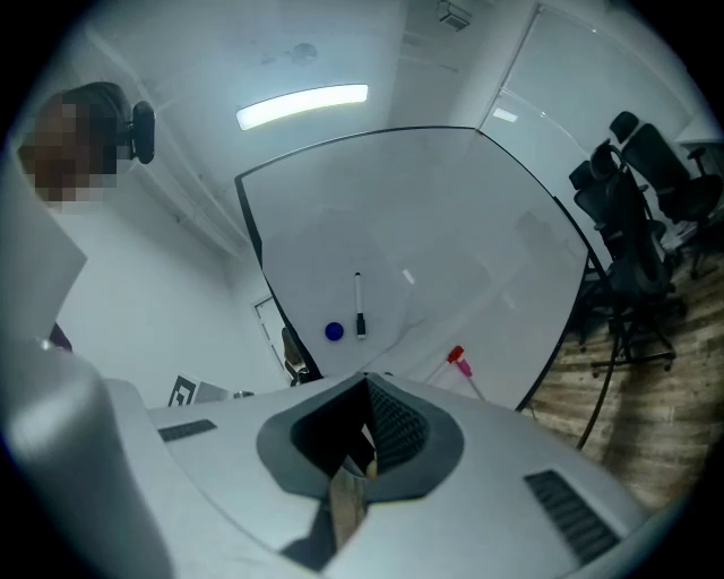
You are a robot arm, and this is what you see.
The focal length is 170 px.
I'd like to know the distance between the point at (236, 200) and the point at (278, 357). Measure in millimeters. Say it as you would aloud.
two thousand three hundred nine millimetres
Depth reading at the magnet near (334, 331) (millimeters)? Say it as you would aloud.
two hundred seventy millimetres
How far away does the point at (285, 253) sit from the point where this was shot (millimeters)? Say it as you would aloud.
three hundred ten millimetres
Tell me the distance from the viewpoint to the point at (278, 357). Measure in millimeters. Say it as you would aloud.
two thousand one hundred nineteen millimetres
Calculate the distance from the point at (492, 318) to the magnet near (334, 331). Measure in millimeters. Say it as you would aloud.
three hundred seventeen millimetres
depth from camera for the point at (236, 200)
Measure in millimeters. Say it as you would aloud.
one thousand nine hundred forty-six millimetres
